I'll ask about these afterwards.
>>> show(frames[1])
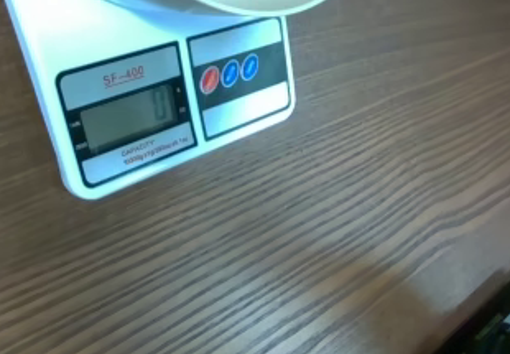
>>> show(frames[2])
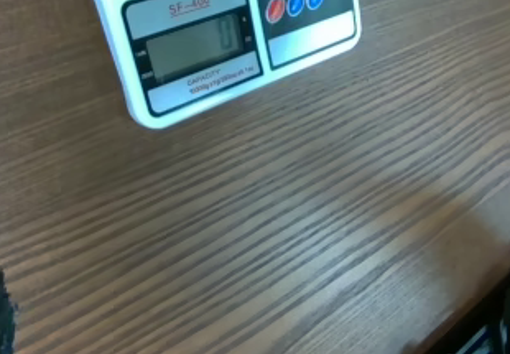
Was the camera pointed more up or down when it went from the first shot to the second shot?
down
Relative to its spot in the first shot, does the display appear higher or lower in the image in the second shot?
higher
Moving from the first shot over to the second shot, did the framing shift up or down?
down
